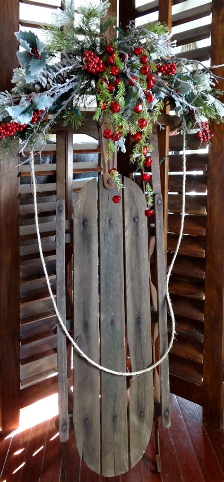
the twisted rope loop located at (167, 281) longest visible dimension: 74 centimetres
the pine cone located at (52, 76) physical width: 6 centimetres
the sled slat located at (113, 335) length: 93 centimetres
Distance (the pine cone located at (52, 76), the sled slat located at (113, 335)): 80 centimetres
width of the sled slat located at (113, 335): 7 centimetres
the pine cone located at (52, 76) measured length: 13 centimetres
